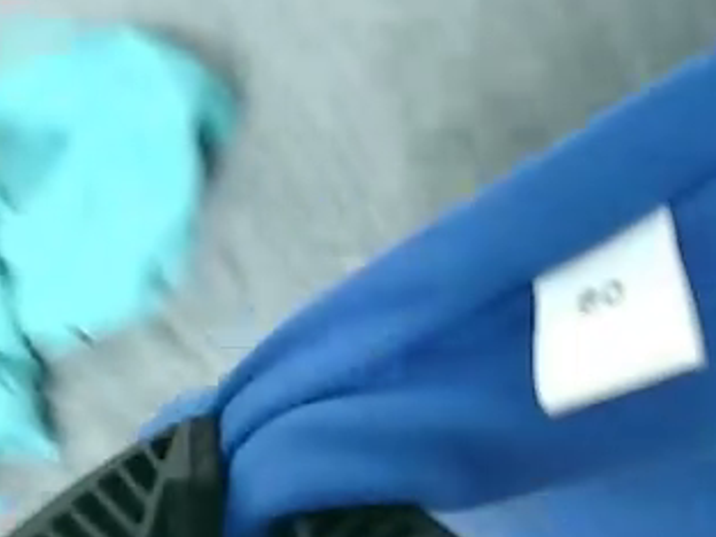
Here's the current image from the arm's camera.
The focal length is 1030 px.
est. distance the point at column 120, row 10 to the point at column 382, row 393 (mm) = 299
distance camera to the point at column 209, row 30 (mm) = 374
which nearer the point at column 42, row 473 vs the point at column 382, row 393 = point at column 382, row 393
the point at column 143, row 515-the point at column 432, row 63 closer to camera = point at column 143, row 515
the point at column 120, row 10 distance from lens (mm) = 385
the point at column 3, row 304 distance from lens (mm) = 338
